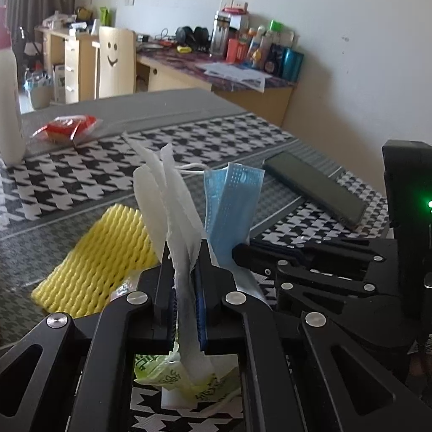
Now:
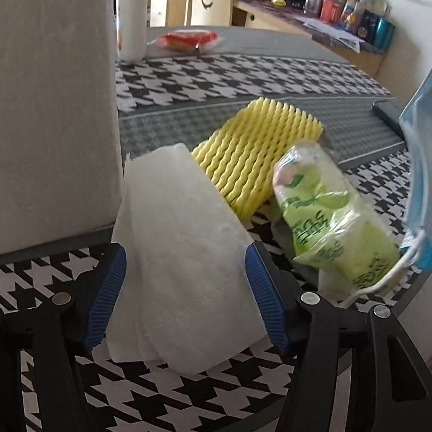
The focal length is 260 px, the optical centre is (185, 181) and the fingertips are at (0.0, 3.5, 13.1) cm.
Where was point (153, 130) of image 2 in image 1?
[21, 252]
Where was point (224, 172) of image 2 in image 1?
[68, 302]
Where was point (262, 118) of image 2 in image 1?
[111, 234]
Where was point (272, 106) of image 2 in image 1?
[123, 215]
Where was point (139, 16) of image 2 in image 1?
[10, 116]
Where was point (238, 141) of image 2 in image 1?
[83, 267]
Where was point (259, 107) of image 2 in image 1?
[111, 218]
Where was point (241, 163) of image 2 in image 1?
[82, 293]
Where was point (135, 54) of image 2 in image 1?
[12, 158]
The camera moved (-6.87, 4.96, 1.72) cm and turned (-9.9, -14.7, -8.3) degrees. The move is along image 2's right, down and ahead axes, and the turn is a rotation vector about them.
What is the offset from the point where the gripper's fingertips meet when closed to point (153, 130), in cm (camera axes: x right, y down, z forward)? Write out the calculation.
Match in image 1: (21, 252)
Lens distortion: too large to triangulate
Estimated depth ≈ 20.6 cm
Right of the camera = (x - centre x) * depth / focal length = (153 - 185) * 20.6 / 260 = -2.5 cm
Down from the camera = (y - centre y) * depth / focal length = (130 - 181) * 20.6 / 260 = -4.0 cm
Offset = (right, down, depth) - fingertips = (-2.5, -4.0, 20.6) - (0.0, 3.5, 13.1) = (-2.5, -7.5, 7.5) cm
Between the fingers? no
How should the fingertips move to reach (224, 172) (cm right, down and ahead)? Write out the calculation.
Match in image 1: (68, 302)
Lens distortion: too large to triangulate
Estimated depth ≈ 15.6 cm
Right of the camera = (x - centre x) * depth / focal length = (224 - 185) * 15.6 / 260 = 2.3 cm
Down from the camera = (y - centre y) * depth / focal length = (172 - 181) * 15.6 / 260 = -0.5 cm
Offset = (right, down, depth) - fingertips = (2.3, -0.5, 15.6) - (0.0, 3.5, 13.1) = (2.3, -4.0, 2.5) cm
Between the fingers? no
